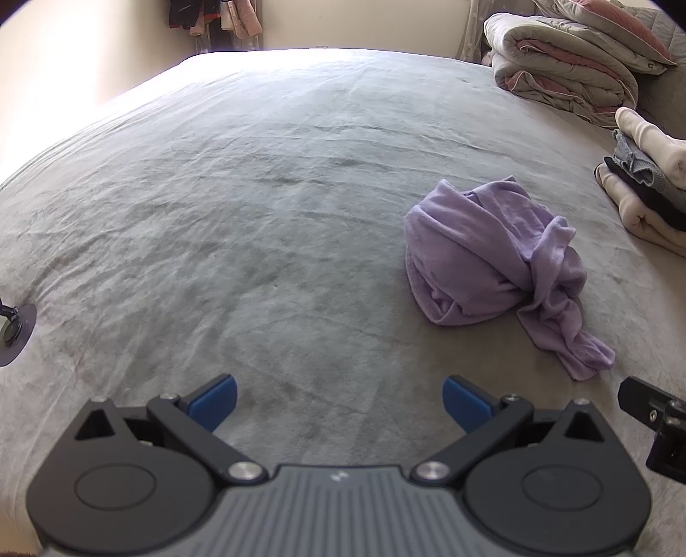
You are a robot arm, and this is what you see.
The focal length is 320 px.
[request] Quick one: depth of the surface at <83, 418>?
A: 4 cm
B: 7 cm
C: 3 cm
D: 11 cm
[reply] B
[request] In terms of distance from the camera, does the surface at <125, 360> exceed the surface at <248, 87>?
A: No
B: Yes
[reply] A
[request] the depth at the surface at <438, 49>?
A: 1756 cm
B: 172 cm
C: 810 cm
D: 373 cm
[reply] B
